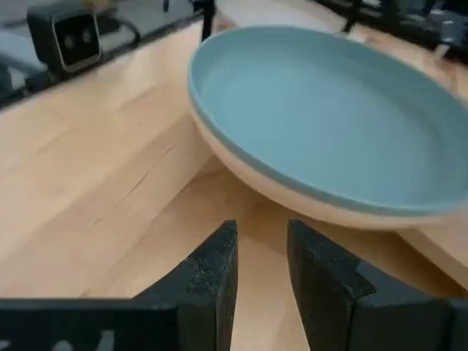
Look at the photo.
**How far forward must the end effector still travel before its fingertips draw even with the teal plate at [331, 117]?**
13.8 centimetres

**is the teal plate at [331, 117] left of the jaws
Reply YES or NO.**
NO

